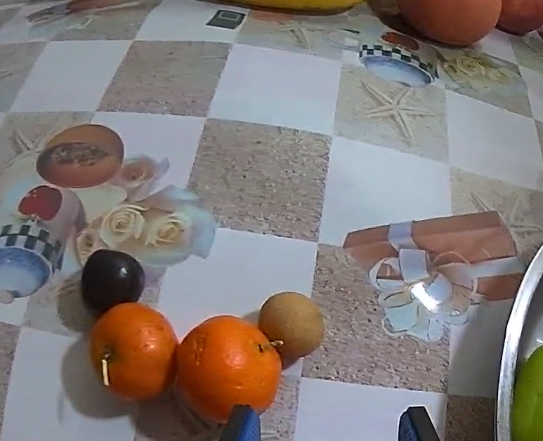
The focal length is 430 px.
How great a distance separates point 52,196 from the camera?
0.20 m

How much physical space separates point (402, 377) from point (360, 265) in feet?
0.18

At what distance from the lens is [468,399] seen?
0.17 meters

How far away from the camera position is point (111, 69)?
244 mm

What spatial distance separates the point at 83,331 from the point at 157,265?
0.04 metres

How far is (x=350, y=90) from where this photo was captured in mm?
241

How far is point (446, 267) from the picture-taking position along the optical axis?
19.5 centimetres

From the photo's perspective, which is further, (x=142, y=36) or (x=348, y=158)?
(x=142, y=36)

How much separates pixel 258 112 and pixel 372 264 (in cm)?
10.1

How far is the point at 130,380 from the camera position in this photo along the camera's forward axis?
14.1cm

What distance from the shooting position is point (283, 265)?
19.2 cm

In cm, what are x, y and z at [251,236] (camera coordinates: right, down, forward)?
(-0.9, 0.7, 19.8)

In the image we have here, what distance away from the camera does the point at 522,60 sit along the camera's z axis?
0.927ft

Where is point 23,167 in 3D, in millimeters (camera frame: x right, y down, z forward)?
(-139, -36, 214)

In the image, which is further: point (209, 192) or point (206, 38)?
point (206, 38)

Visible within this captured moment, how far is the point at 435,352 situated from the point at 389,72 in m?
0.17

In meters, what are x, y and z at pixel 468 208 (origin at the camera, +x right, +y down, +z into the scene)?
(0.103, -0.009, 0.211)

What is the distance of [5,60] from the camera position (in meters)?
0.25

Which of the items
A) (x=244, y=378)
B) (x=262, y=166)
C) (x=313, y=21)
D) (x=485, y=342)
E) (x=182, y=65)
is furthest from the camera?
(x=313, y=21)

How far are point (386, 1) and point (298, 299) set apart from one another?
10.10 inches

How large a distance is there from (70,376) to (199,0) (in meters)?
0.25

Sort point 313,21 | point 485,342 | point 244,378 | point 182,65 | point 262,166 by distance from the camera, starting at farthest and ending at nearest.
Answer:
point 313,21
point 182,65
point 262,166
point 485,342
point 244,378

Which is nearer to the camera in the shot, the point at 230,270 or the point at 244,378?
the point at 244,378
